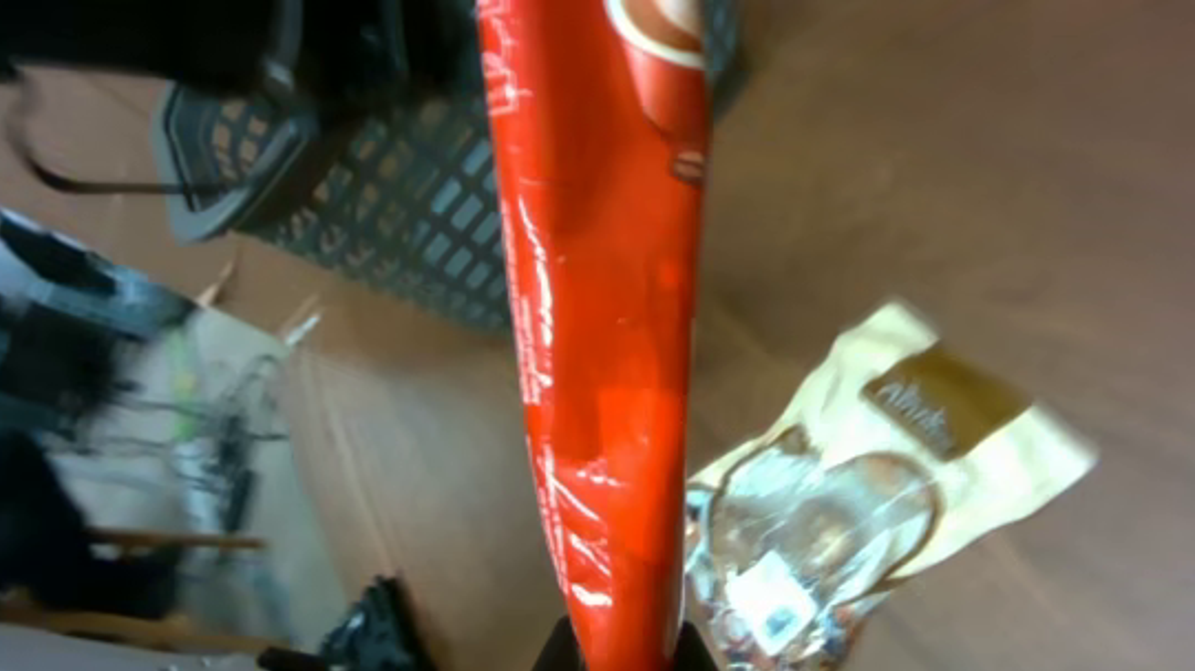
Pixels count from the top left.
Prompt: How broad is the packet @ (911, 455)? (Unit: meters)
Response: 0.128

Prompt: How far into the scene is the packet @ (911, 455), counting from the camera? (Unit: meters)
Response: 0.401

Prompt: Length of the packet @ (911, 455) (longest side)? (Unit: meters)
Response: 0.221

